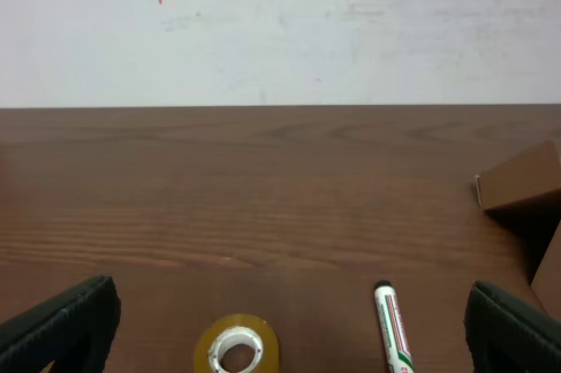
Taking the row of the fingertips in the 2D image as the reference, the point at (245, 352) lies below it.
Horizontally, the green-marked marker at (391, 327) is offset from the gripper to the right.
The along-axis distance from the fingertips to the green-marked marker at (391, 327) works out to 0.109 metres.
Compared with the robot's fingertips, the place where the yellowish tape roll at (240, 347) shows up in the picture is lower.
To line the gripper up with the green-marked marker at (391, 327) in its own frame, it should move 0.070 metres to the right and 0.139 metres down.
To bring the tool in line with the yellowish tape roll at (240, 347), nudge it left.
